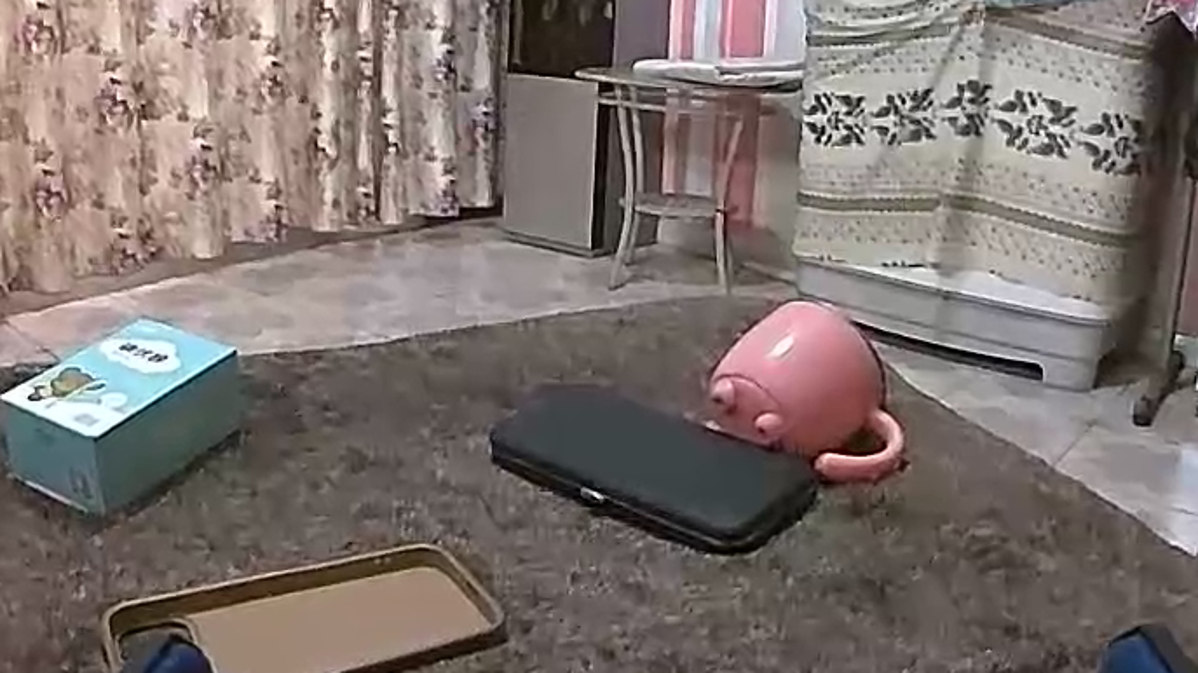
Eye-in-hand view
### Which vertical edge of the frame is the closest one to the pink mug at (804, 396), left or right?
right

### Suppose the covered cabinet at (975, 166) gets nudged to the left in the picture; would it end up more centred?
yes

